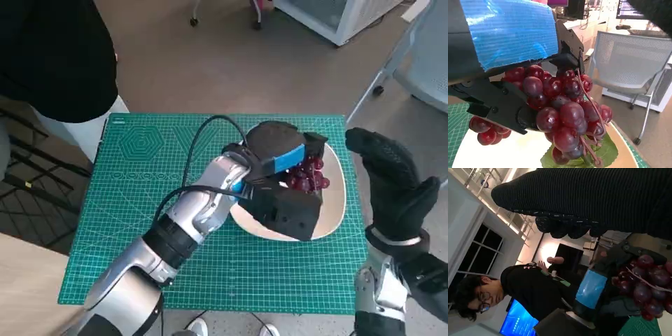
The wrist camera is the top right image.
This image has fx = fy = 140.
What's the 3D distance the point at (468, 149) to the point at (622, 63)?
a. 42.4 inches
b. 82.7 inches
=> a.
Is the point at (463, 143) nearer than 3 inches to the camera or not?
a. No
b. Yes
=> a.
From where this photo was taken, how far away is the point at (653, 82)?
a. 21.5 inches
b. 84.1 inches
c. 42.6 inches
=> c.
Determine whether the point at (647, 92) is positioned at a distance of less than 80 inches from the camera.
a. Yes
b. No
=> a.
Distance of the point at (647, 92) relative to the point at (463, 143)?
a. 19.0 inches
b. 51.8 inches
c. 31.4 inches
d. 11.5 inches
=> b.
